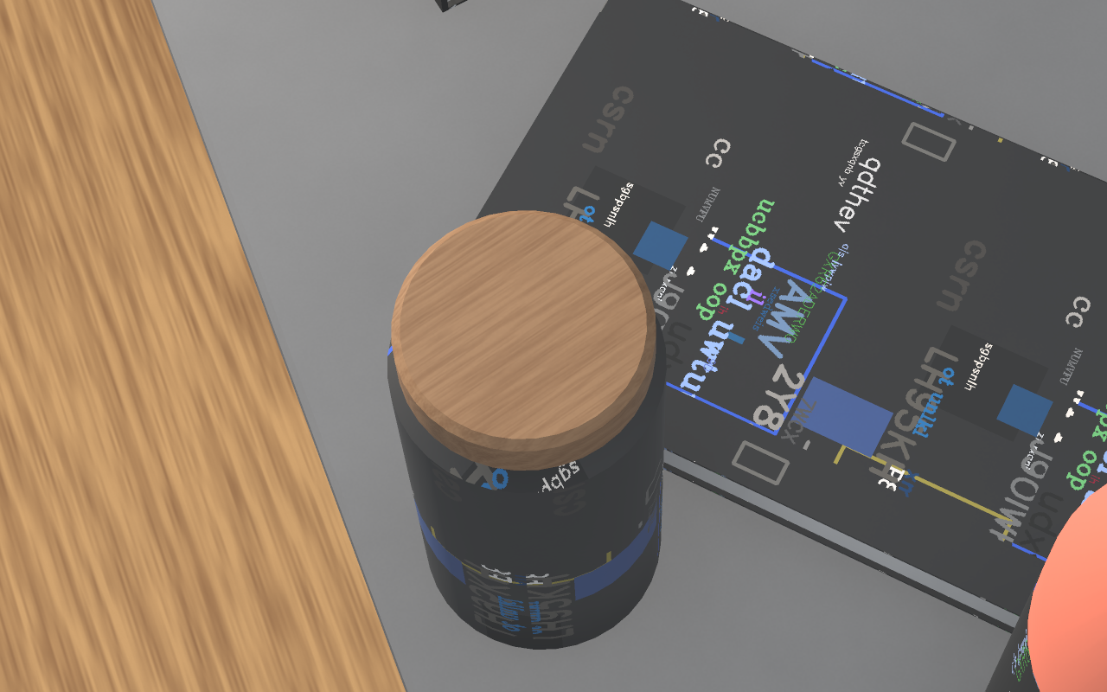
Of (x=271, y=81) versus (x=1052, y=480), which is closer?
(x=1052, y=480)

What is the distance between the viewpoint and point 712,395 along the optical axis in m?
0.652

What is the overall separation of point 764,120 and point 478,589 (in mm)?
168

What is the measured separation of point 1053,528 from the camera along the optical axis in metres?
0.633

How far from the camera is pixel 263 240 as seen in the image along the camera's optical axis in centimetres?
69.2

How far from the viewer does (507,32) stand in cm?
71.8

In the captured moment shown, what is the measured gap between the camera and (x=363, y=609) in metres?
1.639

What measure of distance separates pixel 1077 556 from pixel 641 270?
204 millimetres

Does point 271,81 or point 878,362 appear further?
point 271,81

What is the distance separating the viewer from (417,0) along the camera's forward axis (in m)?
0.723

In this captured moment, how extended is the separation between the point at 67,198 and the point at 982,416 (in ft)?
4.020

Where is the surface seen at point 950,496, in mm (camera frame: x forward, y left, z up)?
(638, -103, -39)

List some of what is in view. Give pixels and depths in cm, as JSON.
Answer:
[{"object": "jar", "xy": [532, 425], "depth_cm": 51.5}]

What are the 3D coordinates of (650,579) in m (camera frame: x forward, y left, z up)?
(0.638, -0.025, -0.061)

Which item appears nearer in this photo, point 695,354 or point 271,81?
point 695,354

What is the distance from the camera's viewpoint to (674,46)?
69.6 cm

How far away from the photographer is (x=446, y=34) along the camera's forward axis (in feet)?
2.356

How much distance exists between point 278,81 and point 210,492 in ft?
3.254
